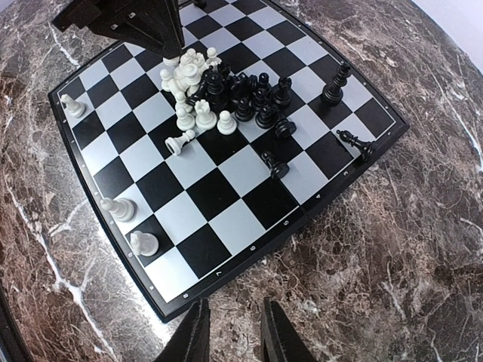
Query: Teleop check — nudging the hand 2.7 inches forward, would it still be short of the board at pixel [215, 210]?
Result: yep
Query: left or right to line up w/ the board?
Result: left
Query: Looking at the image, is the small white pawn at pixel [145, 244] situated on the gripper's left or right?
Result: left
